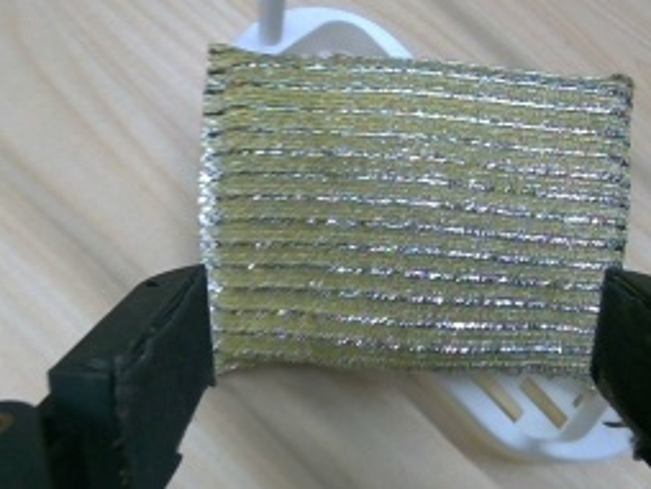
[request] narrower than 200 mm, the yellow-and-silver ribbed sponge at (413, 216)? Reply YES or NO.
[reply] YES.
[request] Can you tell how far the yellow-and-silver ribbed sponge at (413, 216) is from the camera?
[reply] Approx. 149 mm.
